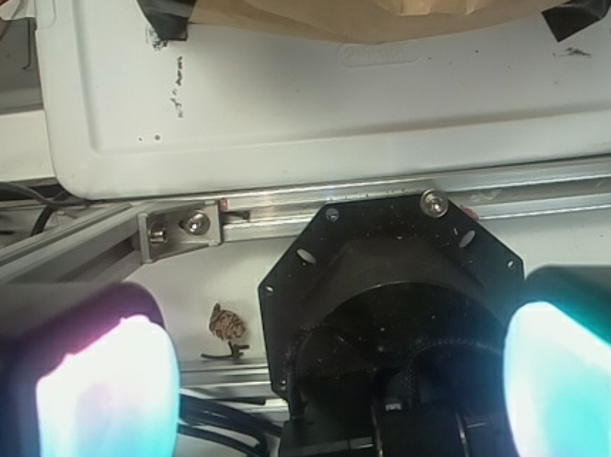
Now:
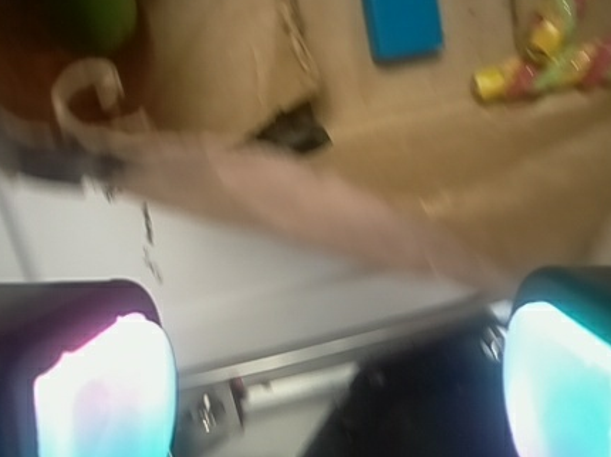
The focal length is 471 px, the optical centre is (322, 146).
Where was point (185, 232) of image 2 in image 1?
[205, 82]
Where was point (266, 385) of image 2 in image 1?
[246, 216]
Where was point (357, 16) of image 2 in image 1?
out of view
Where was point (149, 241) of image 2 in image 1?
[178, 83]
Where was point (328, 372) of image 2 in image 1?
[298, 212]
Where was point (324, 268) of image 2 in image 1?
[306, 126]
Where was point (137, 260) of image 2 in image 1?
[166, 99]
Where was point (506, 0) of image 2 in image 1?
out of view
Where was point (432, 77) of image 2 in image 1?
out of view
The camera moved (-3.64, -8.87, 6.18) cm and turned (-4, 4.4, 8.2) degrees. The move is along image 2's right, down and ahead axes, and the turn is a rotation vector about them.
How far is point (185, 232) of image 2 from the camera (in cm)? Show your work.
Match in image 1: (205, 82)
Lens distortion: small
Corrected for the turn = (205, 82) rotated by (4, -4.4, -8.2) degrees = (154, 67)
Disparity in y = 67 - 232 = -165 px
Pixels from centre = 67 - 146 = -79 px
Depth = (focal length * move down - pixels from centre * move ahead) / disparity = (471 * (-8.87) - (-79) * 6.18) / (-165) = (-4177.77 - (-488.22)) / (-165) = -3689.55 / (-165) = 22.4 cm
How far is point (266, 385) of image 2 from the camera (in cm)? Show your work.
Match in image 1: (246, 216)
Lens distortion: small
Corrected for the turn = (246, 216) rotated by (4, -4.4, -8.2) degrees = (218, 196)
Disparity in y = 196 - 385 = -189 px
Pixels from centre = 196 - 146 = 50 px
Depth = (focal length * move down - pixels from centre * move ahead) / disparity = (471 * (-8.87) - 50 * 6.18) / (-189) = (-4177.77 - 309) / (-189) = -4486.77 / (-189) = 23.7 cm
